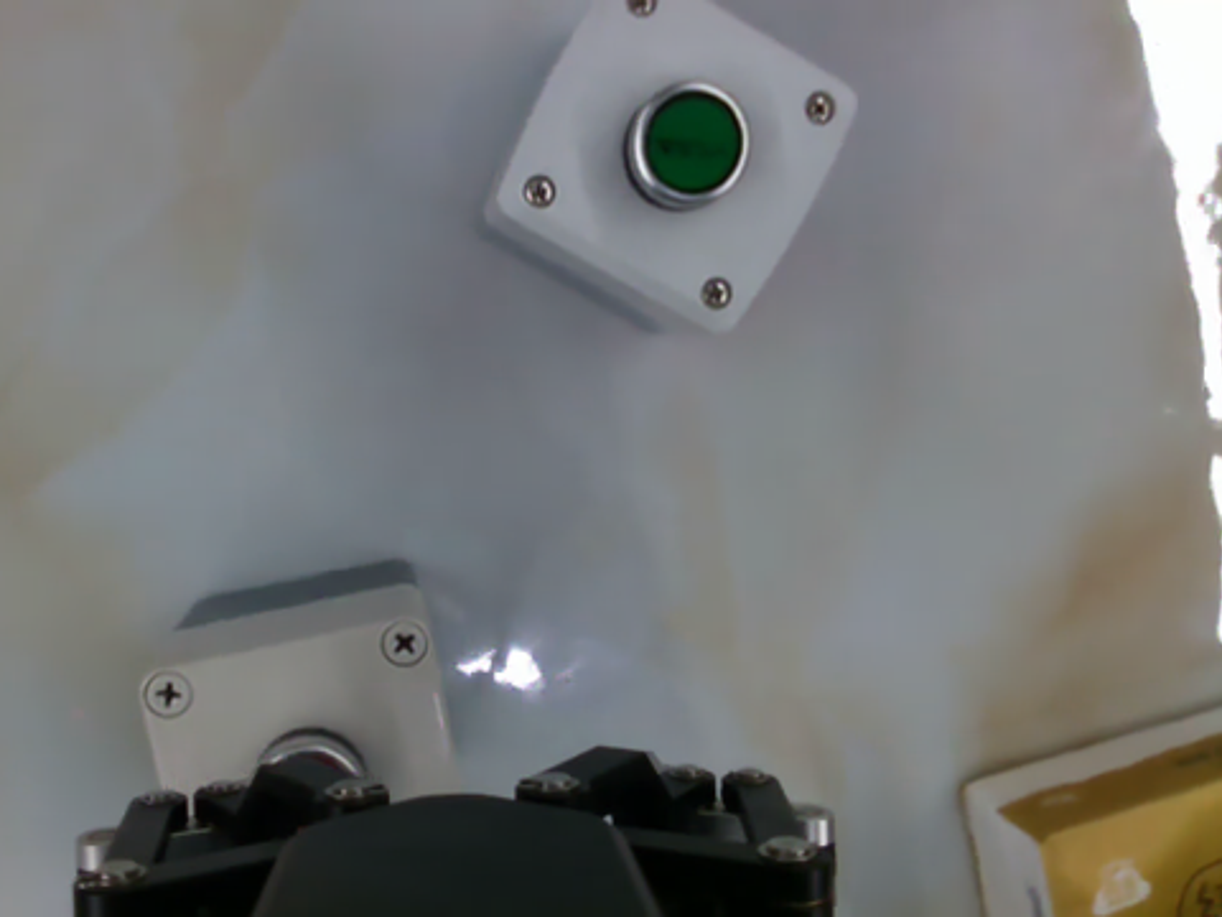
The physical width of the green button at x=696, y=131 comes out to 2.5 cm.
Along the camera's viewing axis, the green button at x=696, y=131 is 28.1 cm out.
